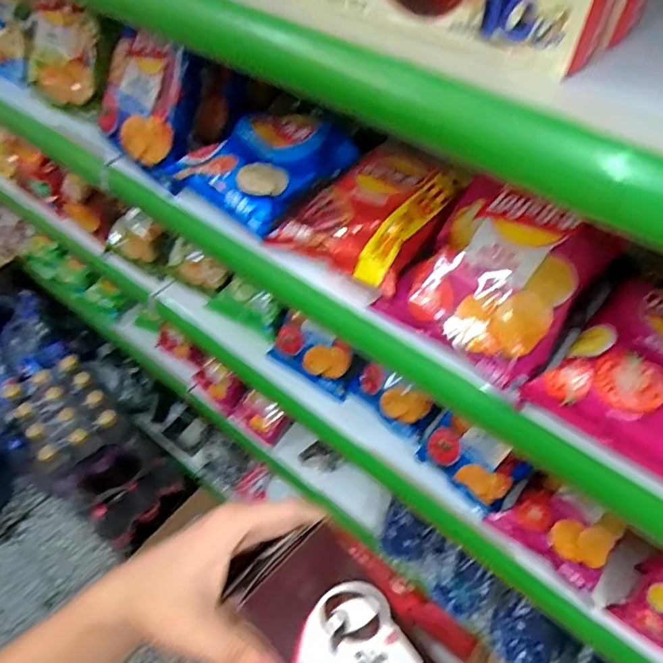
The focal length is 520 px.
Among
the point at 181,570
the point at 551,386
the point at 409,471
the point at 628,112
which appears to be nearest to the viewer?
the point at 181,570

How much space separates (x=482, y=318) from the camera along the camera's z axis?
0.451m

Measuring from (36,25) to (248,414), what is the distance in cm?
73.7

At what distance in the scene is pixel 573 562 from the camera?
0.574m

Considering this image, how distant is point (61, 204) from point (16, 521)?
3.015ft

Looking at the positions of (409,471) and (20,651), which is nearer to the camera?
(20,651)

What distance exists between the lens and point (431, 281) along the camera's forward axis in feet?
1.552

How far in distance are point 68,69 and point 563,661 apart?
111.5 centimetres

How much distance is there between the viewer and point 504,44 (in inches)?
12.48

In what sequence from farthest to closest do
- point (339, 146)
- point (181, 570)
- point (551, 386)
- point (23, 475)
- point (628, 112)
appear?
point (23, 475) > point (339, 146) > point (551, 386) > point (628, 112) > point (181, 570)

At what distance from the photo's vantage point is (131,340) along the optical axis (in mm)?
1216

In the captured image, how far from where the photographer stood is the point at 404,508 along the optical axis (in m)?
0.878

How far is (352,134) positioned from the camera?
60.0 centimetres

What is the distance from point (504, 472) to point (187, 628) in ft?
1.504

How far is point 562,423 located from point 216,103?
52.5 cm

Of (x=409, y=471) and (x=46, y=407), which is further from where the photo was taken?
(x=46, y=407)

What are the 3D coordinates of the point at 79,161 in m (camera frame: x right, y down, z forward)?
(-0.426, -0.288, 0.875)

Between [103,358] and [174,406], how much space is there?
227 mm

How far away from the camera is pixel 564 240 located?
17.05 inches

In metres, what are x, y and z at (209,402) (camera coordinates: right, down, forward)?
(-0.259, 0.152, 1.101)

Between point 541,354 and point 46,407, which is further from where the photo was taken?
point 46,407

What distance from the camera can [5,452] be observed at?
4.343ft

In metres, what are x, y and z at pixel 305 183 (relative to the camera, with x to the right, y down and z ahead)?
(-0.029, -0.163, 0.570)
